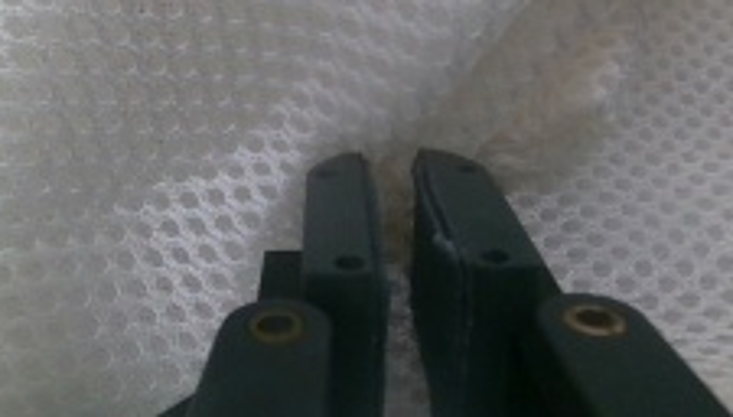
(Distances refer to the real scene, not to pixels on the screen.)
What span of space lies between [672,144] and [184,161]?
0.085 metres

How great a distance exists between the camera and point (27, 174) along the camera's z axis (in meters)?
0.097

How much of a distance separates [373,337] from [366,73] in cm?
4.1

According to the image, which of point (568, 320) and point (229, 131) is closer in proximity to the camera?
point (568, 320)

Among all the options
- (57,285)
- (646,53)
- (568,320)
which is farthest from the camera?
(646,53)

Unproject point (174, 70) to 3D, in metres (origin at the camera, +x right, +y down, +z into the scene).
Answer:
(-0.027, -0.020, 0.098)

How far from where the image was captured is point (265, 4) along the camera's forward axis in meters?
0.097

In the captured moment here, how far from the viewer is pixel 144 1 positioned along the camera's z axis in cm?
9.4

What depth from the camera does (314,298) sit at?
7.5 centimetres

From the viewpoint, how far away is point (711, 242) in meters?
0.112

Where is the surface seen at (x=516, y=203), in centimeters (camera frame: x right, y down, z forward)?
(2.5, -0.1, 12.1)

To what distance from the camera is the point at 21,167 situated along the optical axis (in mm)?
98

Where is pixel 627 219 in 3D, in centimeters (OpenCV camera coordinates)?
(4.2, 0.2, 11.7)

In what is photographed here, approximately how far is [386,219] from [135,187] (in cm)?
3.9

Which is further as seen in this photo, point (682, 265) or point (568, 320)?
point (682, 265)

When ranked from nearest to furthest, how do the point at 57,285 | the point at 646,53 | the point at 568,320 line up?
the point at 568,320 → the point at 57,285 → the point at 646,53

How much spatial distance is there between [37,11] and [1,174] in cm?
2.3

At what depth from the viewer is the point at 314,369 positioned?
6.3 centimetres

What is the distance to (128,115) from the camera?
9.8cm

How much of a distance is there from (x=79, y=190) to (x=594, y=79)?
0.087m

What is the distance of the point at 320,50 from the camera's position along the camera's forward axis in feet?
0.327

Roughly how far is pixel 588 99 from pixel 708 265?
34 millimetres

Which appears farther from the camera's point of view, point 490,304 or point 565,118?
point 565,118
